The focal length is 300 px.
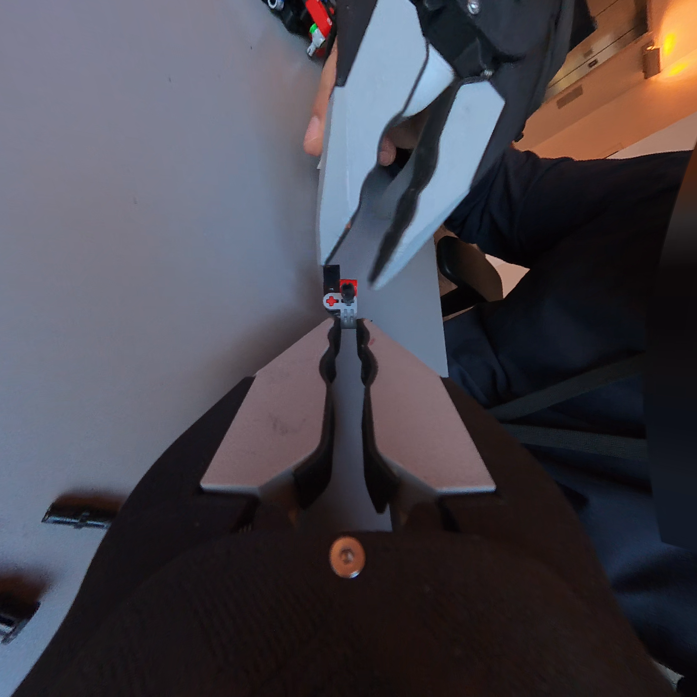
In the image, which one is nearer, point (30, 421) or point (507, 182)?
point (30, 421)

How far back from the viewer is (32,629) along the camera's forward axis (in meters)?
0.072

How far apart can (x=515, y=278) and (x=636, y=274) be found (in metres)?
1.898

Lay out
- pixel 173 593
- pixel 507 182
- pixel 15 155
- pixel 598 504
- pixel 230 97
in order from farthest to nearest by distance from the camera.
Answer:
pixel 507 182, pixel 598 504, pixel 230 97, pixel 15 155, pixel 173 593

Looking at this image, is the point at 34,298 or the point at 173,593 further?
the point at 34,298

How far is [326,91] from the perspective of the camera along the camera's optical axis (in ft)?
0.520

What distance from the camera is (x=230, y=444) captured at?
0.074 meters

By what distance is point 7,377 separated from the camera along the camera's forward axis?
0.263 feet

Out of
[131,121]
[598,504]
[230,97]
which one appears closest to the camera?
[131,121]

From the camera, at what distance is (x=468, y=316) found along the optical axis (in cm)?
38.6

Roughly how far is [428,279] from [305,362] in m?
0.221

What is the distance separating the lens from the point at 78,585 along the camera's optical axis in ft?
0.261

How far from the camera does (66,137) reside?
10.4cm

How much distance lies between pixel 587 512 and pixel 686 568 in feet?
0.184

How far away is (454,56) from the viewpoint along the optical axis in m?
0.133

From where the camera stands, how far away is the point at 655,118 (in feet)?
11.627

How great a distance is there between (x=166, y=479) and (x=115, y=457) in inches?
1.61

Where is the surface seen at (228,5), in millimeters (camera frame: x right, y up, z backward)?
(-72, 207, -181)

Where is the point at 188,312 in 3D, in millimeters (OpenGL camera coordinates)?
(-63, 14, -119)

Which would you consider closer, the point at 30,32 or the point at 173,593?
the point at 173,593

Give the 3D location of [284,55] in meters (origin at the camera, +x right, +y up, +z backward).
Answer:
(-0.045, 0.207, -0.211)

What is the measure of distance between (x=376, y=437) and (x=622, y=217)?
0.353 m

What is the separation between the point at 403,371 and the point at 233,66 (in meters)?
0.202
